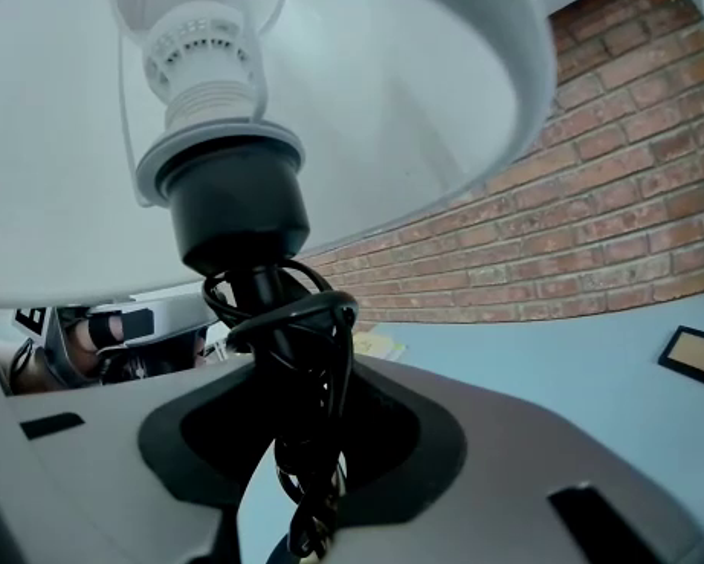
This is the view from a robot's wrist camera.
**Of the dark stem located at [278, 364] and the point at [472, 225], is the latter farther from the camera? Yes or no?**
yes

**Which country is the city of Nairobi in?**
Kenya

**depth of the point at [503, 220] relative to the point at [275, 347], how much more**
18.6 inches

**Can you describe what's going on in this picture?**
The camera looks up into a big white shade with a pale bulb fitting in a black socket, and black cord is wound around the dark part below it. Grey and black gripper parts fill the bottom of the view. Behind them are a brick wall, a light blue surface and, on the left, part of a person.

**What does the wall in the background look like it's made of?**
It looks like it's made of reddish-brown bricks with pale mortar between them.

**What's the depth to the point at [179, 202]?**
2.8 inches

